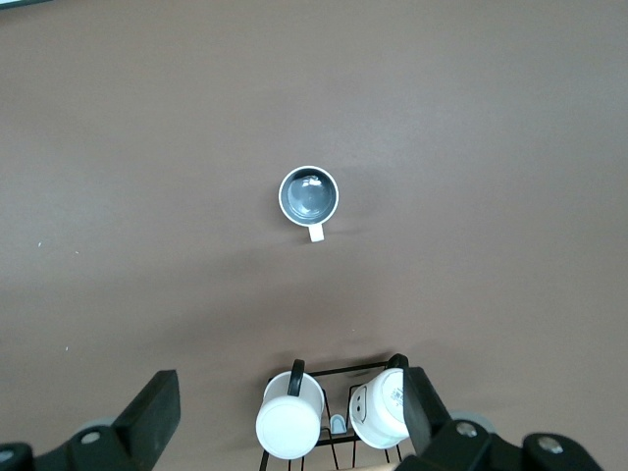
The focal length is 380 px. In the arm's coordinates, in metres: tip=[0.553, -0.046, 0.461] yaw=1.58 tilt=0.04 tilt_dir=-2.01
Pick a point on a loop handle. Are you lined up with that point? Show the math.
Loop handle: pixel (316, 234)
Going straight down, the gripper lands at: (317, 246)
Gap right in the image ≈ 0.000 m
Gap up in the image ≈ 0.024 m
Image right, in the arm's axes = (cos(yaw), sin(yaw)) = (cos(1.58), sin(1.58)) = (-0.009, 1.000)
Image up, in the arm's axes = (-sin(yaw), cos(yaw)) = (-1.000, -0.009)
Move = gap right · image right + gap up · image up = 0.000 · (-0.009, 1.000) + 0.024 · (-1.000, -0.009) = (-0.024, 0.000) m
New position = tip + move = (0.553, -0.046) + (-0.024, 0.000) = (0.529, -0.046) m
Length of the move = √((-0.024)² + 0.000²) = 0.024 m
Lined up (within 0.02 m)? 0.024 ≥ 0.02, so no
